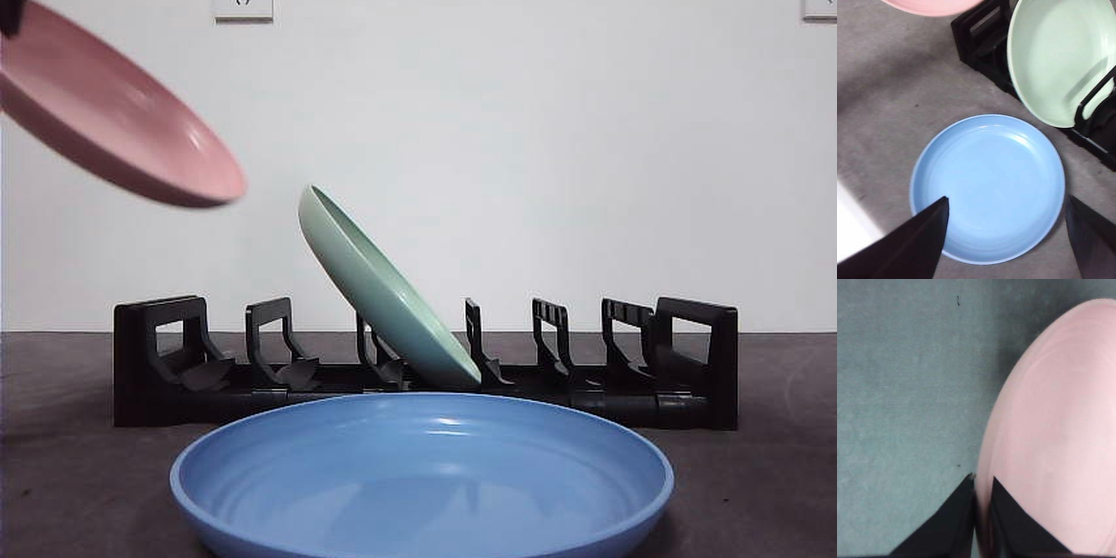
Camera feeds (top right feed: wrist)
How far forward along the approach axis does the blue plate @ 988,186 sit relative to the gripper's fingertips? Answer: Roughly 21 cm
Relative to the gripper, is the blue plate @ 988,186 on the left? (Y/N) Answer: Y
